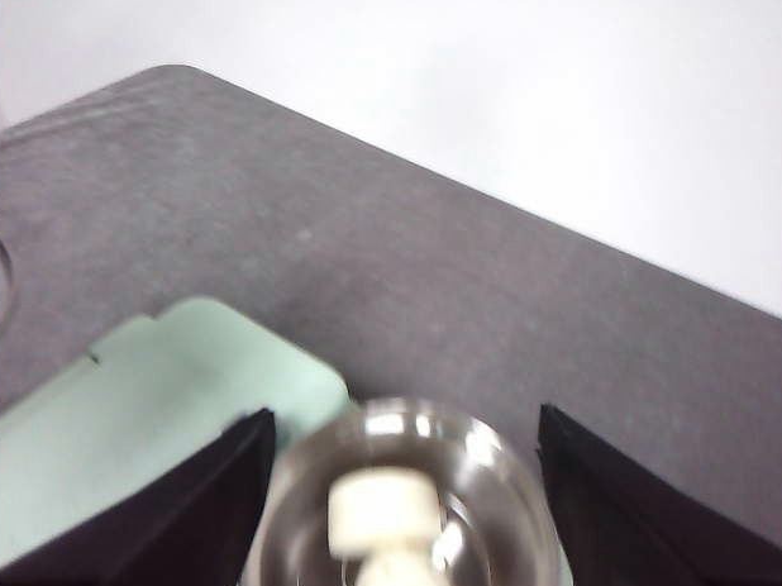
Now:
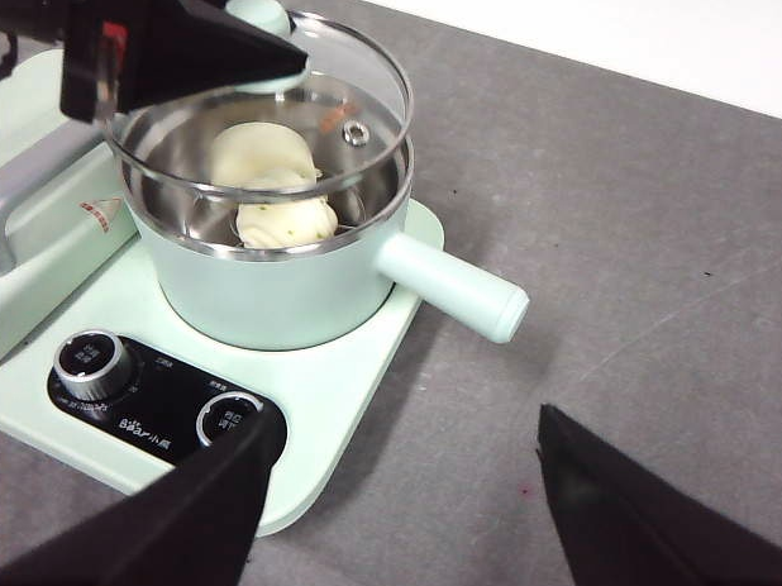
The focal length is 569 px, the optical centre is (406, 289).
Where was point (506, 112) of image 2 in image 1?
[643, 359]
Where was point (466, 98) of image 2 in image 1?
[598, 335]
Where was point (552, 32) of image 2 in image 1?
[698, 260]
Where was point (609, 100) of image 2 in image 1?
[762, 352]
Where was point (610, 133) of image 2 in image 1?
[764, 402]
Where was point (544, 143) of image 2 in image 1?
[686, 410]
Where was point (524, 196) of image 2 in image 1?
hidden
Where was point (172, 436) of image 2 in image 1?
out of view
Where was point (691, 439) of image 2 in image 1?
out of view
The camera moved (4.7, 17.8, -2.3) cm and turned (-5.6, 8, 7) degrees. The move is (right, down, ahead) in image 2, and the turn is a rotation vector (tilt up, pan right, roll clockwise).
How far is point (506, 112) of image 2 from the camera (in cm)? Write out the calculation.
Match in image 1: (643, 359)
Lens distortion: small
Without the rotation = (643, 359) rotated by (5.6, -8, -7) degrees = (557, 278)
Parallax in y = 278 - 112 = 166 px
Pixels from centre = 278 - 289 = -11 px
Depth = (focal length × move down - pixels from centre × move ahead) / parallax = (569 × 17.8 - (-11) × (-2.3)) / 166 = (10128.2 - 25.3) / 166 = 10102.9 / 166 = 60.9 cm
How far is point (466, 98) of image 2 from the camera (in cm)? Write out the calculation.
Match in image 1: (598, 335)
Lens distortion: small
Without the rotation = (598, 335) rotated by (5.6, -8, -7) degrees = (514, 261)
Parallax in y = 261 - 98 = 163 px
Pixels from centre = 261 - 289 = -28 px
Depth = (focal length × move down - pixels from centre × move ahead) / parallax = (569 × 17.8 - (-28) × (-2.3)) / 163 = (10128.2 - 64.4) / 163 = 10063.8 / 163 = 61.7 cm
